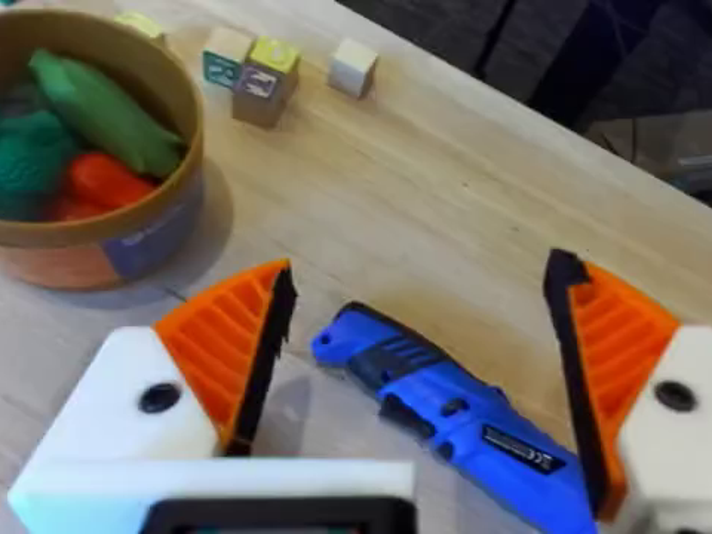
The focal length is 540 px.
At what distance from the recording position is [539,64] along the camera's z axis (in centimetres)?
183.6

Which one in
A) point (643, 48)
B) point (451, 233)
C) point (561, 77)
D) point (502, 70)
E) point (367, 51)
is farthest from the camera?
point (643, 48)

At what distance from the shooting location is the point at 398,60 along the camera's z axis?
530 mm

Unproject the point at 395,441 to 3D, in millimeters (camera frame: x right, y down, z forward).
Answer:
(25, 110, 342)

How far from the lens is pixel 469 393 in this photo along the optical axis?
31.8 centimetres

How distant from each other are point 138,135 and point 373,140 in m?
0.198

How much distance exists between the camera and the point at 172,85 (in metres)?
0.336

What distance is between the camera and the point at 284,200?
420mm

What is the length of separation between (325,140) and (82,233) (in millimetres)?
234

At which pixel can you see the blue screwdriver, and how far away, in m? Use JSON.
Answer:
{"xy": [442, 408], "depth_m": 0.315}

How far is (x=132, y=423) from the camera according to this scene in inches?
4.62

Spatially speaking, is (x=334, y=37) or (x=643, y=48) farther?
(x=643, y=48)

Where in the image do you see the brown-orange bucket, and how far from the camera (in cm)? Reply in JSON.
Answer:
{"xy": [73, 244], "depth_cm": 27.5}

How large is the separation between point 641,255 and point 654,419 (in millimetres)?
400

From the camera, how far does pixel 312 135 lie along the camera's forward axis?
459 millimetres

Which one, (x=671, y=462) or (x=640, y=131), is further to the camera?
(x=640, y=131)

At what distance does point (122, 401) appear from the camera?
12.3 cm

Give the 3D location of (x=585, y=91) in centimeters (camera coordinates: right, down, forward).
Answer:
(59.1, -45.5, 134.5)

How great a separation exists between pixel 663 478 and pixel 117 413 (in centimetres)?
10.9
